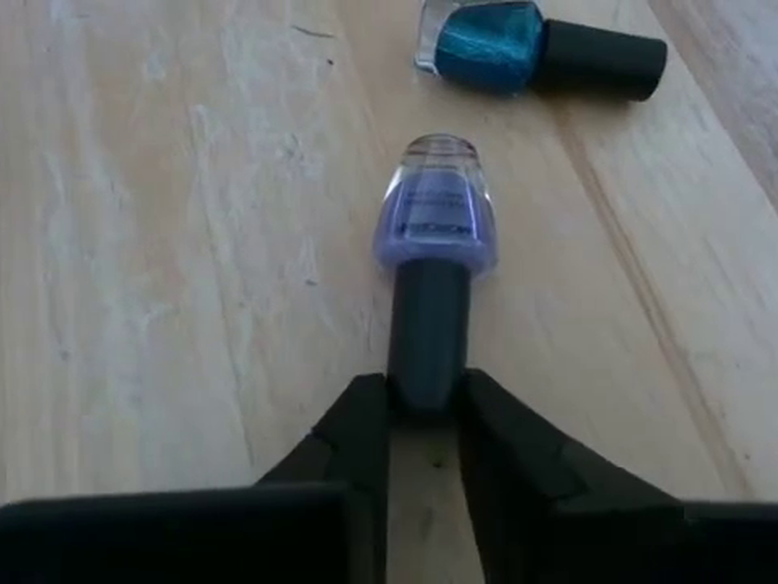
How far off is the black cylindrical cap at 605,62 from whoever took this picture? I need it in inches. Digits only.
5.0
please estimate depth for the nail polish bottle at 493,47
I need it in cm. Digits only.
12.5
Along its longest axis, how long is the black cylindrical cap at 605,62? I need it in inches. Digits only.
1.2
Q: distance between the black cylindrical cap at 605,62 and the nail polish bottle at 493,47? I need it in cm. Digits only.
2.8
